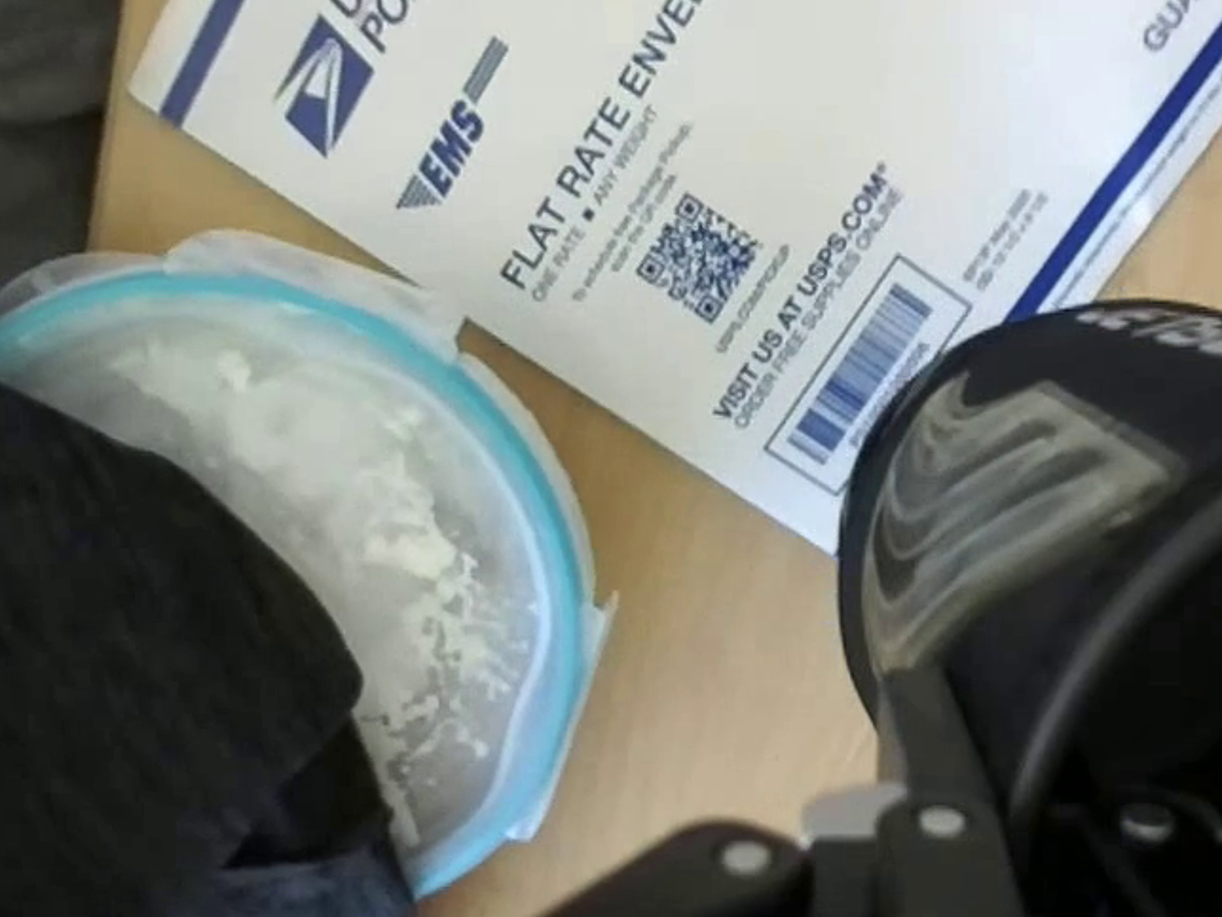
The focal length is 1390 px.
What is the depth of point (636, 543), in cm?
40.1
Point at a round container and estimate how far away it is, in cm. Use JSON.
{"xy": [260, 361], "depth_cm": 30.7}
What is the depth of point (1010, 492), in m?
0.177
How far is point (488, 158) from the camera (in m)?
0.362
